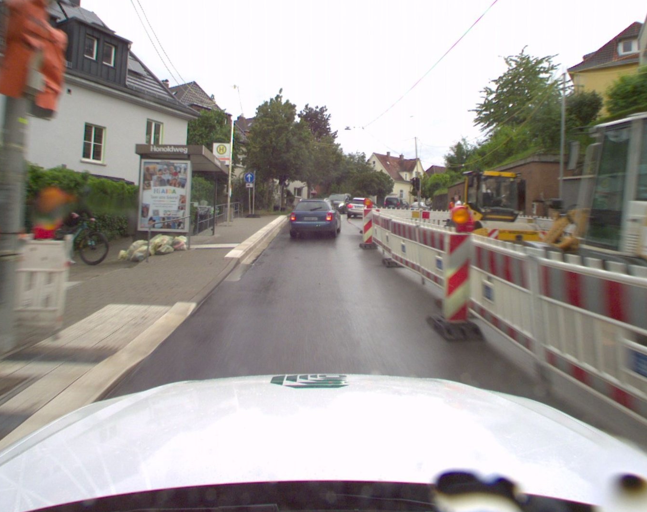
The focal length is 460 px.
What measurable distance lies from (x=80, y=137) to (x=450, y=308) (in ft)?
59.5

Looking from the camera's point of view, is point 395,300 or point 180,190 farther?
point 180,190

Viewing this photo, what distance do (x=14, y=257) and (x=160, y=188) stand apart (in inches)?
309

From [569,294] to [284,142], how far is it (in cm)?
2811

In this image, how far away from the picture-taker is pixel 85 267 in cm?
1001

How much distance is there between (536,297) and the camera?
162 inches

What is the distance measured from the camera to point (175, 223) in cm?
1200

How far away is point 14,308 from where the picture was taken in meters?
4.52

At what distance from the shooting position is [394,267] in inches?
398

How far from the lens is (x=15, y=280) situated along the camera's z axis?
450cm

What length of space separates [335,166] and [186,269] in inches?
1790

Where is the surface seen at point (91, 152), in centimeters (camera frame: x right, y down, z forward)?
(-989, -433, 1887)

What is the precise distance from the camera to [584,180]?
6076mm

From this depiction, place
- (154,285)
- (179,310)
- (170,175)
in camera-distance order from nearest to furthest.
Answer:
(179,310)
(154,285)
(170,175)

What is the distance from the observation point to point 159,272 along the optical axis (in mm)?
9186

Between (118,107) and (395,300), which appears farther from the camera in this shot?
(118,107)

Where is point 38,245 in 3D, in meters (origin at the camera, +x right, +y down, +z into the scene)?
(-3.17, -0.11, 5.02)

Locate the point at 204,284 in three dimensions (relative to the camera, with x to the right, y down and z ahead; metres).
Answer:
(-2.04, 0.45, 7.90)

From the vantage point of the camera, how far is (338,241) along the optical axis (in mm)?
16039

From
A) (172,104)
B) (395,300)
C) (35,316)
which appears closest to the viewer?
(35,316)

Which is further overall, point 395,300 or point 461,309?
point 395,300

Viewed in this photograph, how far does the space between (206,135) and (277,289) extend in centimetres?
2627

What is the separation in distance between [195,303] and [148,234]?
20.3ft
